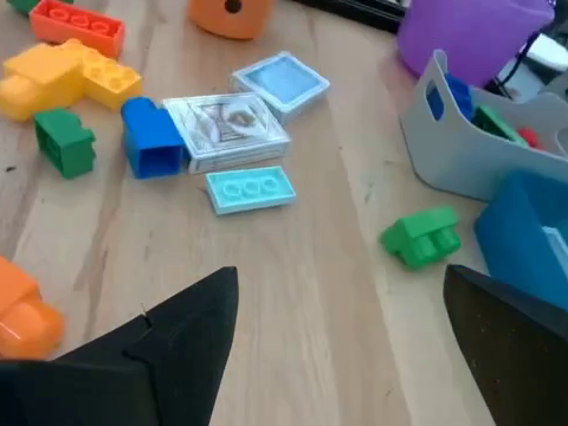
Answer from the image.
Quick sanity check: pixel column 476, row 273 more than 5 cm out from the camera?
[A] Yes [B] No
Answer: [A]
Quick sanity check: pixel column 259, row 37 more than 62 cm out from the camera?
[A] No [B] Yes
Answer: [A]
Quick sanity check: pixel column 464, row 285 more than 20 cm out from the camera?
[A] Yes [B] No
Answer: [B]
Quick sanity check: pixel column 402, row 234 more than 20 cm out from the camera?
[A] No [B] Yes
Answer: [B]
Quick sanity check: pixel column 71, row 276 more than 10 cm out from the camera?
[A] No [B] Yes
Answer: [B]
Quick sanity check: pixel column 186, row 273 more than 40 cm out from the camera?
[A] No [B] Yes
Answer: [A]
Find the distance between pixel column 52, row 133 and the camera.
[A] 15 cm [B] 24 cm
Answer: [B]
